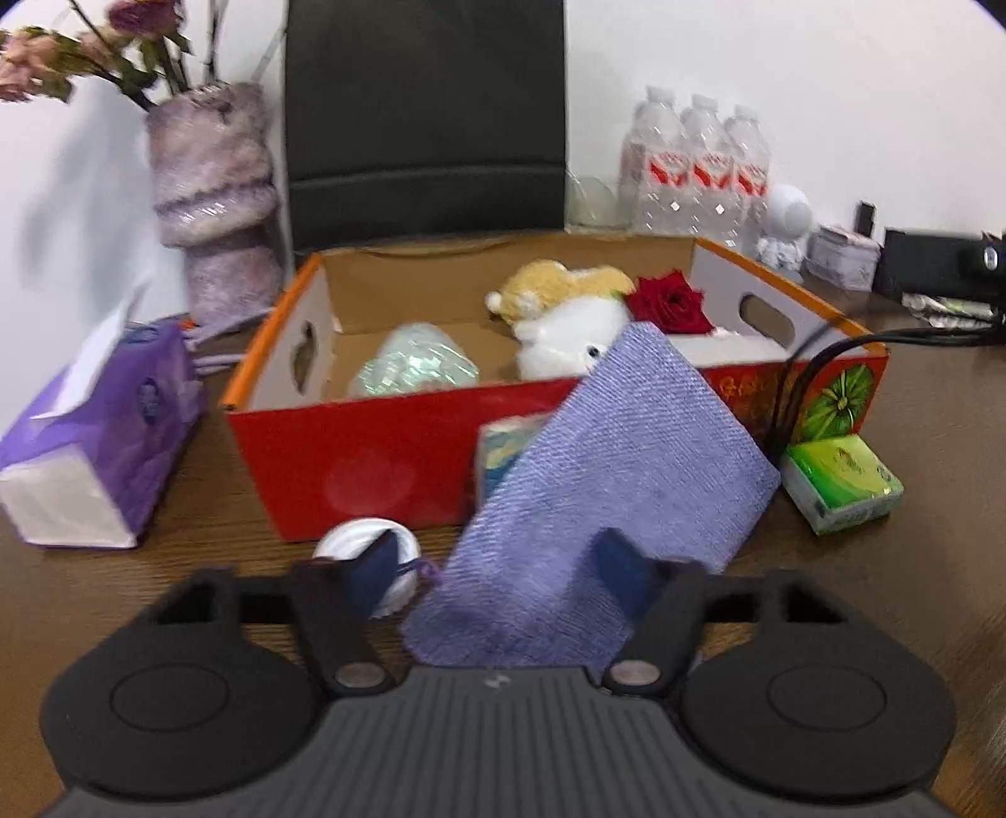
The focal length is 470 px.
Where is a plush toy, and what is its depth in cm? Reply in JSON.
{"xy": [539, 285], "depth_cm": 31.9}
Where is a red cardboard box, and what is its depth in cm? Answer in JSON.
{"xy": [330, 458], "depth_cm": 16.5}
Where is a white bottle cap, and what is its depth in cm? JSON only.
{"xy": [337, 538], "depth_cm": 17.7}
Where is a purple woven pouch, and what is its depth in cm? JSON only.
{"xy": [644, 452], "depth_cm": 16.2}
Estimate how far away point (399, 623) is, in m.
0.162
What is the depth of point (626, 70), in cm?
42.4
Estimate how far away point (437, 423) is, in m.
0.163
